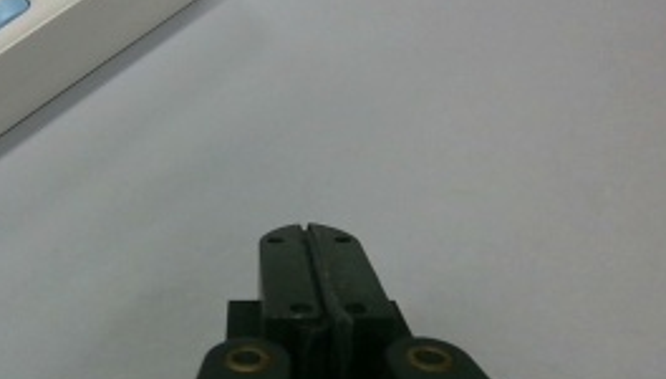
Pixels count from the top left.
**Question:** Along the viewing direction, how far away is pixel 134,228? Tell me briefly.
**Answer:** Roughly 16.2 cm.

**Question:** which is nearer, pixel 621,251 or pixel 420,107
Tell me briefly.
**Answer:** It looks like pixel 621,251 is nearer.

**Question:** Tell me the distance between the camera and pixel 372,104. Tell me briefly.
**Answer:** Roughly 18.2 cm.

**Question:** How far from the camera would you say pixel 659,193 is? Tell me briefly.
**Answer:** 16.5 cm from the camera.

**Question:** What depth would a depth sensor at the camera report for pixel 251,306? Tell me briefly.
**Answer:** I'd estimate 8.8 cm.

